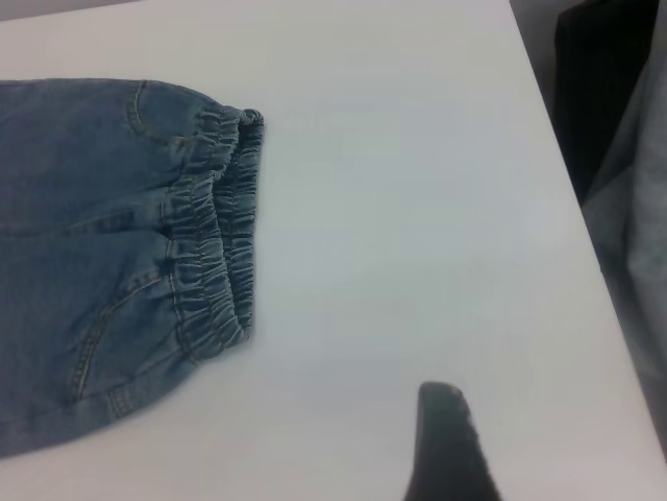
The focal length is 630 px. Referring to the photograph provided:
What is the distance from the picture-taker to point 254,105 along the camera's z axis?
1.919 feet

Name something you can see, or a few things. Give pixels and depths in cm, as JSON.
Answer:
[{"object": "waistband", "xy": [215, 240], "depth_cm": 49.6}]

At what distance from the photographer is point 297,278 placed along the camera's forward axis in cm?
48.4

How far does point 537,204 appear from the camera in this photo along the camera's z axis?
1.625 feet

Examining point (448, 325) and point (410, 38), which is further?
point (410, 38)

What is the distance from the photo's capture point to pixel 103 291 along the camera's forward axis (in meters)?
0.482

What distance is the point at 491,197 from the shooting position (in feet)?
1.649

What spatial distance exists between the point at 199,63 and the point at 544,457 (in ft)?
1.535

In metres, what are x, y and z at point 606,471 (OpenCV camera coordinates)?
(0.168, 0.130, 0.388)

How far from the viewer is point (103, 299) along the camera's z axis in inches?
18.87

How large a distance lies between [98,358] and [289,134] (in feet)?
0.808

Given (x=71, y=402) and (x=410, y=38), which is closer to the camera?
(x=71, y=402)

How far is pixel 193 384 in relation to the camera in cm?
44.9

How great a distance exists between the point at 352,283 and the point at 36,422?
241mm

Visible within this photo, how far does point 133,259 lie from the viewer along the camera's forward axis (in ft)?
1.619

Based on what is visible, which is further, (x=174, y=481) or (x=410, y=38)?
(x=410, y=38)

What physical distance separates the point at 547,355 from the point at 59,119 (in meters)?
0.468

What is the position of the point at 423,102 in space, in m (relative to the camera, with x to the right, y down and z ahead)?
(0.085, -0.136, 0.564)
